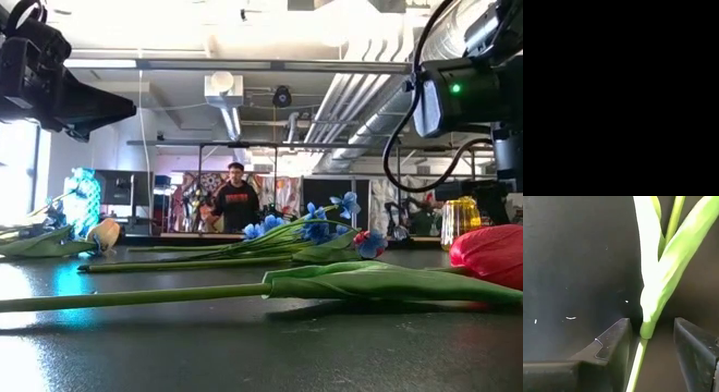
Gripper-to-green flower stem at column 639, row 354 alignment offset, please. [centimeters] Reply in plain English.
Roughly 0.9 cm left and 1.9 cm down.
The leaves at column 669, row 256 are how far from the camera (centimeters)? Reply in plain English.
The depth is 9.1 cm.
Sideways move to line up with the leaves at column 669, row 256, please. [centimeters] Reply in plain English.
0.6 cm right, roughly.
From the end effector's own viewpoint, up or down to point at the leaves at column 669, row 256? Reply in plain English.
Go up.
